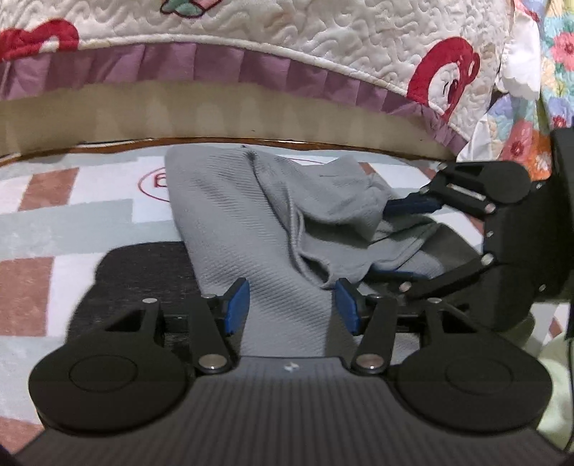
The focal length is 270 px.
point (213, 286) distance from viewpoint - 159 millimetres
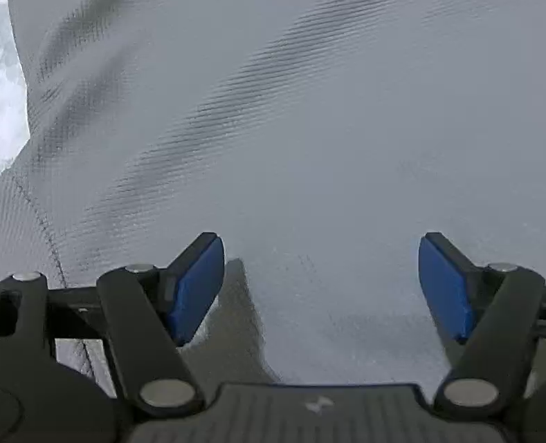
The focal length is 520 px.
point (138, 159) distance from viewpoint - 235 millimetres
